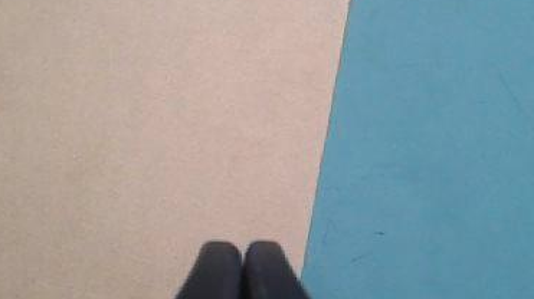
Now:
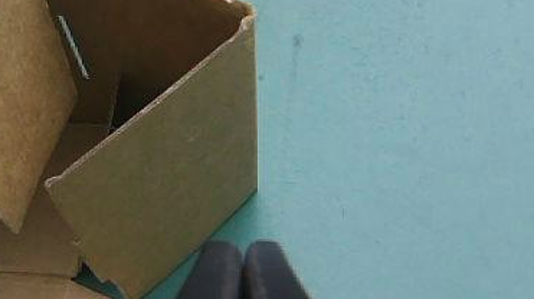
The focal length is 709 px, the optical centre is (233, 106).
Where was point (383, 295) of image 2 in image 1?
[321, 134]
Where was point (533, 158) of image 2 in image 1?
out of view
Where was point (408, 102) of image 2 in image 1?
out of view
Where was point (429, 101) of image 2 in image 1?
out of view
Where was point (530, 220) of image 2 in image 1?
[486, 64]
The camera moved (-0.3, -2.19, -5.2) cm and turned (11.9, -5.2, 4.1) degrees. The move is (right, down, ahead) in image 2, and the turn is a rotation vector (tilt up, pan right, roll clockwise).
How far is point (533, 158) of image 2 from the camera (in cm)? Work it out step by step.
Match in image 1: out of view, so can't triangulate
Depth by eye ≈ 43.2 cm
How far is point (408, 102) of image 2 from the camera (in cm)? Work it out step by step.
Match in image 1: out of view, so can't triangulate
Depth by eye ≈ 45.2 cm
